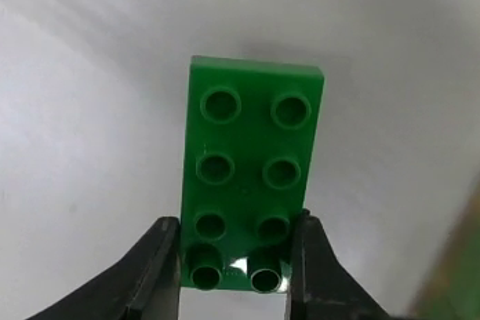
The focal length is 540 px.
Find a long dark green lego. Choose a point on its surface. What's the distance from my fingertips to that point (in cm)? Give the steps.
Where the fingertips would meet: at (218, 233), depth ≈ 14.9 cm
Long dark green lego: at (250, 130), depth ≈ 13.1 cm
Forward = object depth − fingertip depth = 13.1 − 14.9 = -1.8 cm
Right of the fingertips ≈ 0.9 cm
Down from the fingertips ≈ -2.7 cm
Straight-line distance = √(forward² + right² + down²) = √((-1.8)² + 0.9² + (-2.7)²) = 3.4 cm
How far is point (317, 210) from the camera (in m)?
0.200
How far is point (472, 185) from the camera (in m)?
0.196
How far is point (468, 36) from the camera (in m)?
0.173
